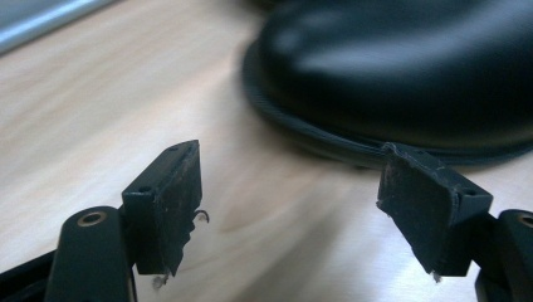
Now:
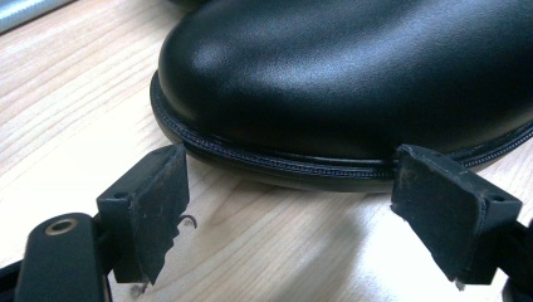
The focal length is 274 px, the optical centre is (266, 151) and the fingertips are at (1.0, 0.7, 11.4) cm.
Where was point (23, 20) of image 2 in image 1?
[98, 6]
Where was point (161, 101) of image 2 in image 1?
[250, 75]
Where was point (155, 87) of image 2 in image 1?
[248, 64]
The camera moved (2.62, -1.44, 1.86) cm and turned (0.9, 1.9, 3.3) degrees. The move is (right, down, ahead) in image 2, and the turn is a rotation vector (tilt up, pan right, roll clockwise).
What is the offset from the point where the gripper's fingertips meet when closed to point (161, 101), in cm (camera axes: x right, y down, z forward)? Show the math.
Match in image 1: (250, 75)
Lens distortion: small
Without the rotation = (250, 75) rotated by (-0.9, -1.9, -3.3) degrees = (237, 81)
Disparity in x = 237 − 161 = 76 px
Pixels from centre = 237 − 266 = -29 px
Depth = (focal length × move right − pixels from centre × move ahead) ÷ disparity = (274 × 2.62 − (-29) × 1.86) ÷ 76 = (717.88 − (-53.94)) ÷ 76 = 771.82 ÷ 76 = 10.2 cm
Right of the camera = (x − centre x) × depth ÷ focal length = (161 − 266) × 10.2 ÷ 274 = -3.9 cm
Down from the camera = (y − centre y) × depth ÷ focal length = (101 − 151) × 10.2 ÷ 274 = -1.9 cm
Offset = (right, down, depth) − fingertips = (-3.9, -1.9, 10.2) − (1.0, 0.7, 11.4) = (-4.9, -2.6, -1.2) cm
Between the fingers? no
